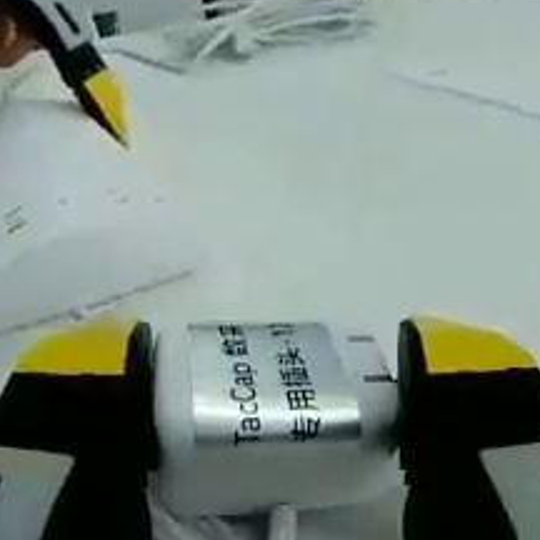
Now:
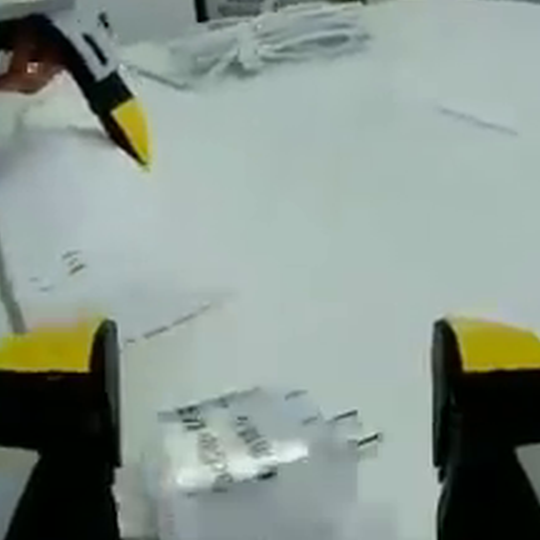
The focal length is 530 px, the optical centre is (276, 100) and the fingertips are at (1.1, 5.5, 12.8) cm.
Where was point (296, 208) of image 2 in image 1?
[276, 182]
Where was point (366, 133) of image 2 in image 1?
[358, 111]
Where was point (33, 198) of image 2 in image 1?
out of view
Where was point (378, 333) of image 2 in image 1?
[363, 307]
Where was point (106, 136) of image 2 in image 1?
[80, 108]
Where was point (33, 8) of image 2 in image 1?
out of view
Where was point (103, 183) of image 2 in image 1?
[75, 155]
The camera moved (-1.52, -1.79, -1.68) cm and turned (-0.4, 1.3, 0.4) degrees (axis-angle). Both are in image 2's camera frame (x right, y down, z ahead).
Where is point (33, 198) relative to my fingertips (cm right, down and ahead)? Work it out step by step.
Same point in image 1: out of view, so can't triangulate
Depth by eye ≈ 26.4 cm
Right of the camera ≈ -13.2 cm
Down from the camera ≈ 5.4 cm
From the fingertips = (right, down, depth) − fingertips = (-13.2, 5.4, 26.4) − (1.1, 5.5, 12.8) = (-14.3, -0.1, 13.6) cm
Would the fingertips close on that exact spot? no
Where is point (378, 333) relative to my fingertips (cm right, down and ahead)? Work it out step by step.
Same point in image 1: (363, 307)
Lens distortion: too large to triangulate
Depth by eye ≈ 18.8 cm
Right of the camera ≈ 4.0 cm
Down from the camera ≈ 9.0 cm
From the fingertips = (right, down, depth) − fingertips = (4.0, 9.0, 18.8) − (1.1, 5.5, 12.8) = (2.9, 3.5, 6.0) cm
Would the fingertips close on that exact spot? no
